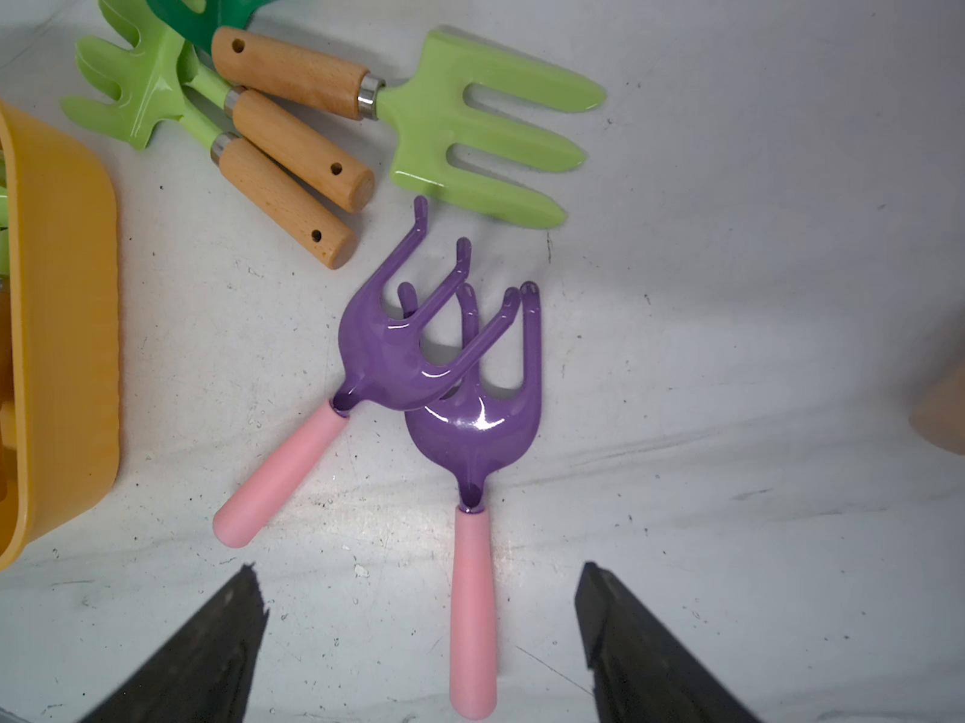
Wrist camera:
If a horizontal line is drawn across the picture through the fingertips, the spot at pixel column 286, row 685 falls below it.
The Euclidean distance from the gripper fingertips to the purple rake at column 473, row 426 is 11.6 cm.
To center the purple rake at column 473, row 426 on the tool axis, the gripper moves 2.4 cm right and 3.3 cm down.
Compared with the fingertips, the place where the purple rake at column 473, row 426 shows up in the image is higher.
